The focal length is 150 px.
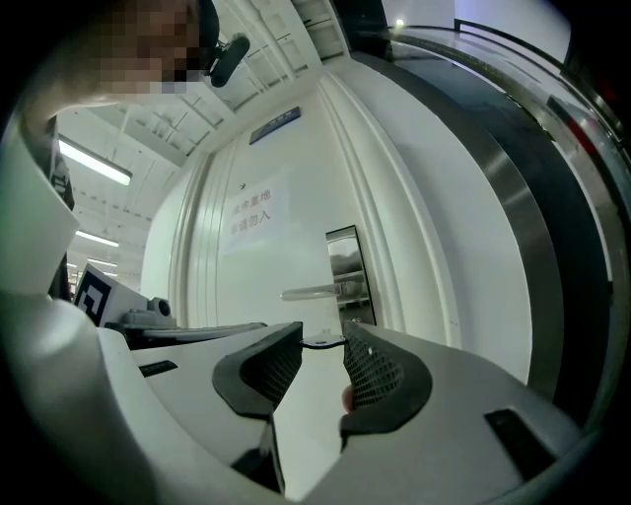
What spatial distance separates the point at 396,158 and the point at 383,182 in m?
0.06

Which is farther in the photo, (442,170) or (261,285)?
(261,285)

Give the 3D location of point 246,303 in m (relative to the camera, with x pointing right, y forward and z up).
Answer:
(-0.190, 0.367, -0.143)

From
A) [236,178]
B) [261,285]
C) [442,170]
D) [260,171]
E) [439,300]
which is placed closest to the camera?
[439,300]

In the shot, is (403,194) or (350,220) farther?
(350,220)

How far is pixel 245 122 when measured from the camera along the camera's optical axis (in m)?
0.64

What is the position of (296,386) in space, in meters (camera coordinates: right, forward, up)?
(-0.049, 0.269, -0.311)

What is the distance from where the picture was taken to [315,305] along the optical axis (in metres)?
0.30

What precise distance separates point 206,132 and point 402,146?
1592 mm

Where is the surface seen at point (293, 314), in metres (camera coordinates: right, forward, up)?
(-0.054, 0.315, -0.143)

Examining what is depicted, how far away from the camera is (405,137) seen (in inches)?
10.50

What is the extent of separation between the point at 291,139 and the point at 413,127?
0.40m

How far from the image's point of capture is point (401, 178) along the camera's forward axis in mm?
232

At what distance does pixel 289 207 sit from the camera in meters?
0.38

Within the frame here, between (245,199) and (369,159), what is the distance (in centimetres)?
40.5

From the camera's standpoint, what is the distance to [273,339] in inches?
2.90

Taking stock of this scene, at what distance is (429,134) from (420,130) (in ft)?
0.08

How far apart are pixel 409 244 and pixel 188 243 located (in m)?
0.81

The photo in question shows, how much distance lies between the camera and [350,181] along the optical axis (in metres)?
0.33

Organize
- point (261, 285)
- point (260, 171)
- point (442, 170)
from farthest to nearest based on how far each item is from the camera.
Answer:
point (260, 171)
point (261, 285)
point (442, 170)

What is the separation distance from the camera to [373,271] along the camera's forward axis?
268 millimetres

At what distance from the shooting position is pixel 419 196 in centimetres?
21.5

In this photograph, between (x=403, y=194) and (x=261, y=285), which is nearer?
(x=403, y=194)
